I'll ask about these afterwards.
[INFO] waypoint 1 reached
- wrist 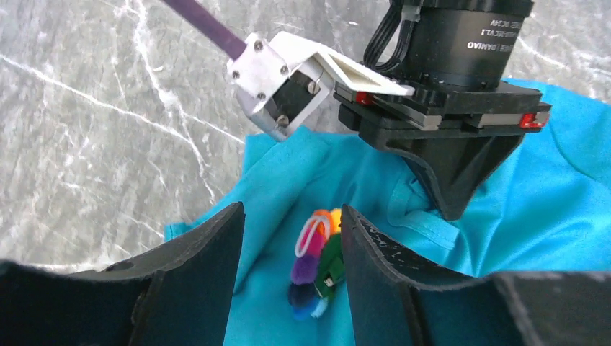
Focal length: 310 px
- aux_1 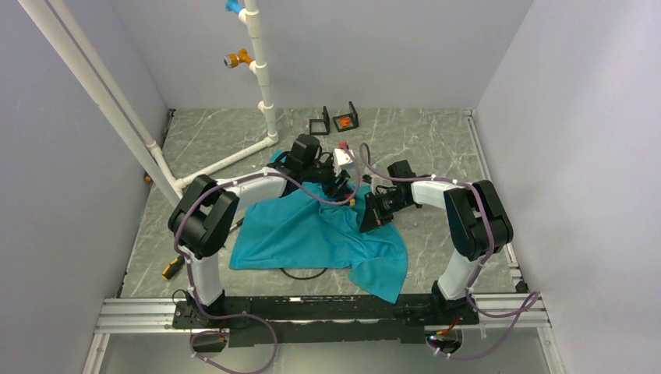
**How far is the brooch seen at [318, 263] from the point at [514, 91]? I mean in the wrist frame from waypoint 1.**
Around 13.6 cm

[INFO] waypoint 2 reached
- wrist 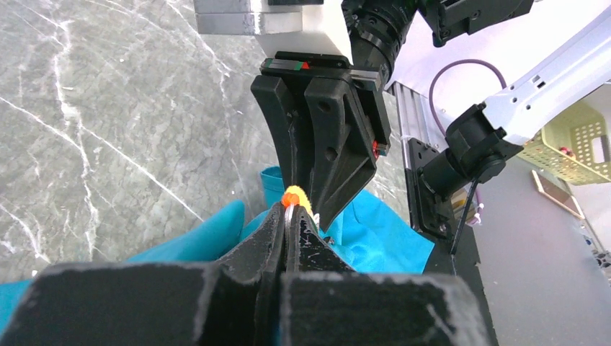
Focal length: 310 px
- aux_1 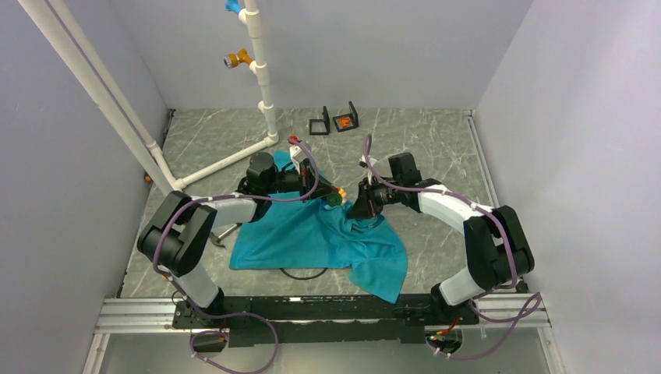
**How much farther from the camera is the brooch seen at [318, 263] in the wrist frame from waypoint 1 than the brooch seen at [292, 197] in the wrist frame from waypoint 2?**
3.2 cm

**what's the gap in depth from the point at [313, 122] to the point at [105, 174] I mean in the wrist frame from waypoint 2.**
Around 10.5 cm

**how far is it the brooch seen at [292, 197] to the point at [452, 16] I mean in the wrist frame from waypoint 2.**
Around 17.2 cm

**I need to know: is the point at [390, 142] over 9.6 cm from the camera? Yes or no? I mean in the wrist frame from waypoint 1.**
Yes

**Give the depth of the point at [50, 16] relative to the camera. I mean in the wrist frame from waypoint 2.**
Around 36.7 cm

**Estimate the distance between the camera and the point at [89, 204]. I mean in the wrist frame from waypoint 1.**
Around 25.2 cm

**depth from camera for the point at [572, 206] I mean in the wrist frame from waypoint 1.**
Around 20.3 cm

